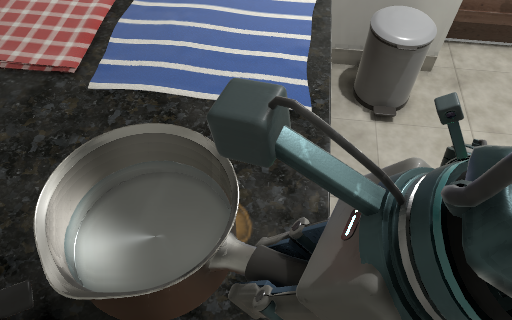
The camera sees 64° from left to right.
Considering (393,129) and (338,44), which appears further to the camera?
(338,44)

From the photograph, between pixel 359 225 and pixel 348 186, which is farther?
pixel 359 225

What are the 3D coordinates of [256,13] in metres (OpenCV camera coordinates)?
(0.001, -0.238, 0.667)

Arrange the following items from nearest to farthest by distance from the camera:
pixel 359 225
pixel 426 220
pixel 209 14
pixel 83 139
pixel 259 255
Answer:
1. pixel 426 220
2. pixel 359 225
3. pixel 259 255
4. pixel 83 139
5. pixel 209 14

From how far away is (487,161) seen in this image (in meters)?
0.127

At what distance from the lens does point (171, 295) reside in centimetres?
26.6

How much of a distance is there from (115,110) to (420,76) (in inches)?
67.92

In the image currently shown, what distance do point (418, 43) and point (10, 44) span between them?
4.384 ft

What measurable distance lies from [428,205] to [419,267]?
0.021 metres

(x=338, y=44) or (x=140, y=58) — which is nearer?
(x=140, y=58)

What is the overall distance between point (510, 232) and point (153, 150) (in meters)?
0.280

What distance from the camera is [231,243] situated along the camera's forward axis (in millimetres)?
276

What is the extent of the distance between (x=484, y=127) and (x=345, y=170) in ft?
6.062

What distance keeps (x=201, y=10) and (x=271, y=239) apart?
1.649 feet

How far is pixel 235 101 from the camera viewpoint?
148 mm

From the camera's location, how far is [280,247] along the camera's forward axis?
265 millimetres

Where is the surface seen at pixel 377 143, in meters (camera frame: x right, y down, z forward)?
(0.498, -0.068, 1.685)

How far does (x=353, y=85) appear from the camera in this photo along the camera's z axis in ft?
6.087

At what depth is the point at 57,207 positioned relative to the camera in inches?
11.74

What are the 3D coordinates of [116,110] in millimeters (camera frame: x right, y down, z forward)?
(-182, -65, 535)

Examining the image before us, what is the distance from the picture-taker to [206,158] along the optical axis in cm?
32.8

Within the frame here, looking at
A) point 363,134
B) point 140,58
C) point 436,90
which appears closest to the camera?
point 140,58

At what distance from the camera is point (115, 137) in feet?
1.054
